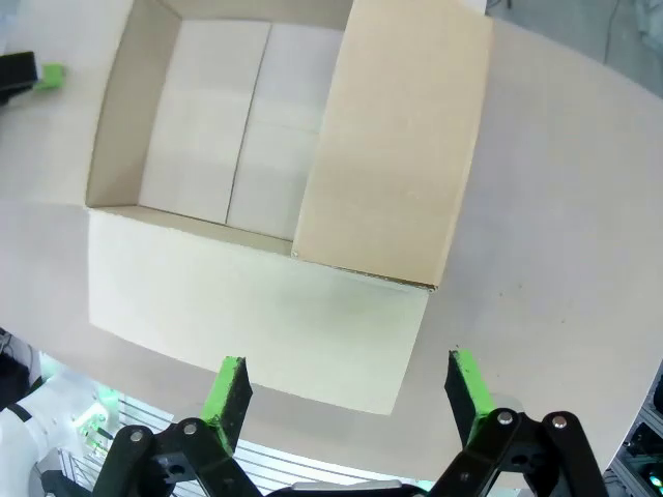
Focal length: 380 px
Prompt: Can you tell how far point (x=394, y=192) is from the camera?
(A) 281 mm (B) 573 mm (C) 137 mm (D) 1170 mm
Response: A

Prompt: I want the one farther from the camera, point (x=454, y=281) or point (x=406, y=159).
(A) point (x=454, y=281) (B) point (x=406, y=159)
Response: A

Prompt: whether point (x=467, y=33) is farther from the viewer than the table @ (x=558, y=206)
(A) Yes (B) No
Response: B

